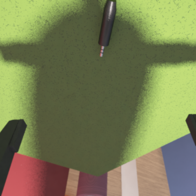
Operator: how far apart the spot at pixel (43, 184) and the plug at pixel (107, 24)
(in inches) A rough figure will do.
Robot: About 21 inches.
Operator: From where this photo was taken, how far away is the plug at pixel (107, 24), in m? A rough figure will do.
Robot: About 0.15 metres.
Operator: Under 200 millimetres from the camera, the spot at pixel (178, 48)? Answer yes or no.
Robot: Yes.
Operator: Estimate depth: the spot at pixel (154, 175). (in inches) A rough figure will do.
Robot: About 88 inches.
